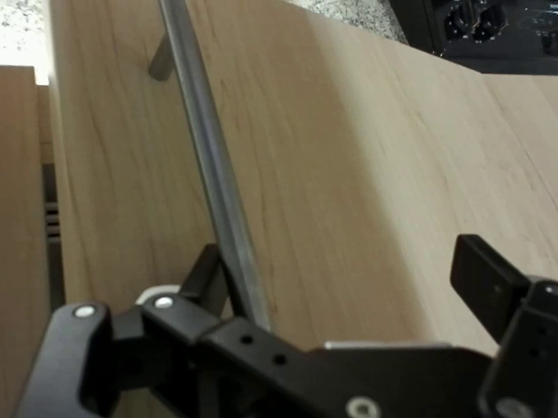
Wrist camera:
The distance from the camera to the spot at pixel [313, 369] is 0.080 m.
The actual distance between the spot at pixel [173, 278] and the spot at pixel [13, 33] is close to 0.631 m.
The spot at pixel [13, 33] is more remote from the camera than the spot at pixel [536, 162] by 0.200 m.
